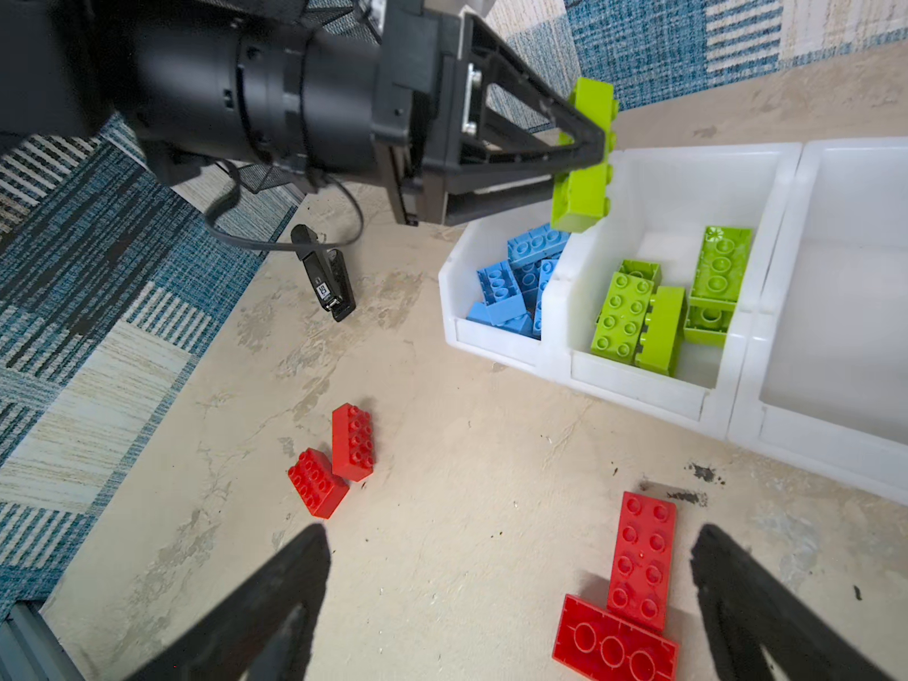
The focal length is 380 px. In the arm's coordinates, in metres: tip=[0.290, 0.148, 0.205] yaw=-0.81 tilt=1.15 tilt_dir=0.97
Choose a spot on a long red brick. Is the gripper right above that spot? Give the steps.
Long red brick: pixel (646, 554)
Spot straight below the gripper: (633, 601)
Offset right in the picture ≈ 0.012 m
Offset up in the picture ≈ 0.022 m
Picture right, in the arm's axes = (cos(yaw), sin(yaw)) = (cos(-0.81), sin(-0.81)) = (0.689, -0.724)
Picture up, in the arm's axes = (-sin(yaw), cos(yaw)) = (0.724, 0.689)
Move = offset right × picture right + offset up × picture up = 0.012 × (0.689, -0.724) + 0.022 × (0.724, 0.689) = (0.024, 0.006) m
Goal = tip + move = (0.290, 0.148) + (0.024, 0.006) = (0.314, 0.154) m
Length of the move = √(0.024² + 0.006²) = 0.025 m
Lined up (within 0.02 m)? 0.025 ≥ 0.02, so no
